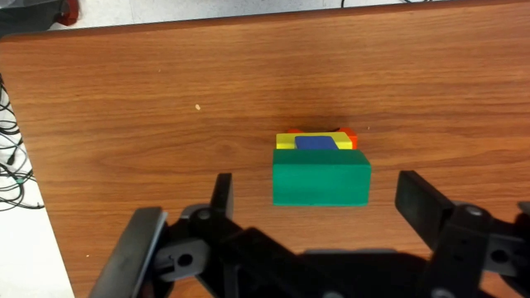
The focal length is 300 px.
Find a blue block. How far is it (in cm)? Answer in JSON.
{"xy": [316, 142], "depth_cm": 23.1}
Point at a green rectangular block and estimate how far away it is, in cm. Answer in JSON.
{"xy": [321, 179], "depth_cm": 18.9}
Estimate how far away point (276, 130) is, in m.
0.31
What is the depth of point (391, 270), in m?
0.09
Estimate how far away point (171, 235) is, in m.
0.11
